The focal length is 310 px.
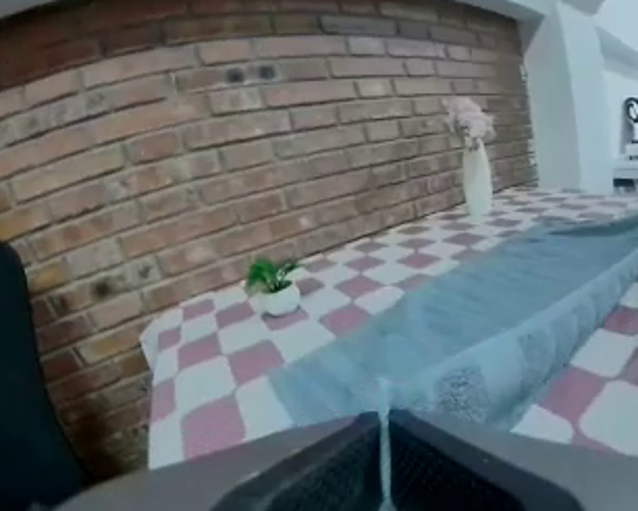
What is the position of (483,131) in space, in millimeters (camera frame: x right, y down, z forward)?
(381, -299, 647)

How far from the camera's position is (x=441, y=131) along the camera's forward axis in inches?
34.88

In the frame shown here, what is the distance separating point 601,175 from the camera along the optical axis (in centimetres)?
103.1

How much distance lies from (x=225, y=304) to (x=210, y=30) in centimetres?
58.5

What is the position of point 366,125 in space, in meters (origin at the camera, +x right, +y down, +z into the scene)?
(0.119, -0.344, 0.784)

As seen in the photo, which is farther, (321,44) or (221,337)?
(321,44)

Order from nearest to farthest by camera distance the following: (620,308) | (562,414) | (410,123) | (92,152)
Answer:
(562,414) < (620,308) < (92,152) < (410,123)

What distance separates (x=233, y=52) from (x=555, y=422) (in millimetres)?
822

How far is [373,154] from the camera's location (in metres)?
0.806

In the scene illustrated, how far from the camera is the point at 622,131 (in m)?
1.539

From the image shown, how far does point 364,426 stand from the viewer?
9.4cm

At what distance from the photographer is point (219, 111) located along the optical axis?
0.643 metres

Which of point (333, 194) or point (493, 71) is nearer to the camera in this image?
point (333, 194)

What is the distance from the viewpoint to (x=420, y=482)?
8.0cm

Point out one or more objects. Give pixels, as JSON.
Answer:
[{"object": "towel", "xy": [508, 308]}]

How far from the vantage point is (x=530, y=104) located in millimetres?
1046

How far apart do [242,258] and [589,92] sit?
145.8 cm

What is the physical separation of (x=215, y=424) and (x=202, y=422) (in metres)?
0.017
